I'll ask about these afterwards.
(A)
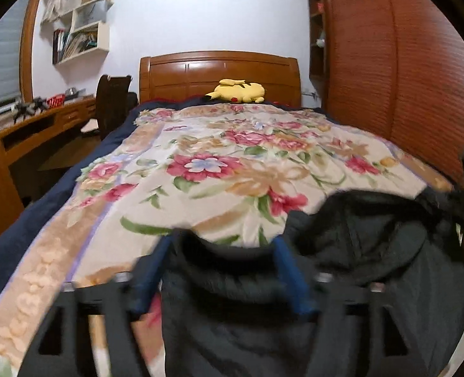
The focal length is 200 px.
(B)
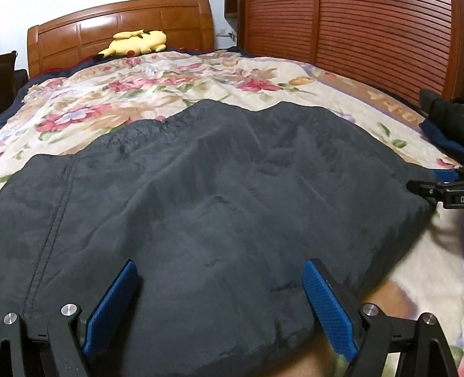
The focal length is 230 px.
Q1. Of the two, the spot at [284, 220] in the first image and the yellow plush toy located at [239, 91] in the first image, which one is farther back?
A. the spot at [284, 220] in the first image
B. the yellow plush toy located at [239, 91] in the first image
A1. B.

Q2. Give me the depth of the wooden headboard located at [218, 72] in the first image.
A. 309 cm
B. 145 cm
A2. B.

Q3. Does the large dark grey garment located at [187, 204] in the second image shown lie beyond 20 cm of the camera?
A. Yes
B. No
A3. B.

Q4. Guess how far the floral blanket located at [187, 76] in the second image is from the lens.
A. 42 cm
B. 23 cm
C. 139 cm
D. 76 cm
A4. D.

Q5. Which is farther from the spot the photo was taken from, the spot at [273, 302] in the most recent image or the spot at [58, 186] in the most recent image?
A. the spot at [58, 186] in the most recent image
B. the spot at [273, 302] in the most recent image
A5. A.

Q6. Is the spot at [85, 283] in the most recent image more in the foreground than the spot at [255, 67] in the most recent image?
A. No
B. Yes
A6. B.

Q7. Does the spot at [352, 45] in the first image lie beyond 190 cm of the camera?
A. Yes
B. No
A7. B.

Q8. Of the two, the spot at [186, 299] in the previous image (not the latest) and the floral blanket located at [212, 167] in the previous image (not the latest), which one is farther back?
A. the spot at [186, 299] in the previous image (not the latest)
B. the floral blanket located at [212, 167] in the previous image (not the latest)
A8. B.

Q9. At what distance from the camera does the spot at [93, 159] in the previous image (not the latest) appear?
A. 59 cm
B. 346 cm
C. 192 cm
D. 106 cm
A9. A.

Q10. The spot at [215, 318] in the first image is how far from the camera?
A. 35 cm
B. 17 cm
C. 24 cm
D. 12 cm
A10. B.

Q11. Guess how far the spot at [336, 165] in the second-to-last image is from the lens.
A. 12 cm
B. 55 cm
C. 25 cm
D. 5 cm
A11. B.

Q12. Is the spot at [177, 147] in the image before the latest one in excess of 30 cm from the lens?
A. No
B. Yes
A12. B.

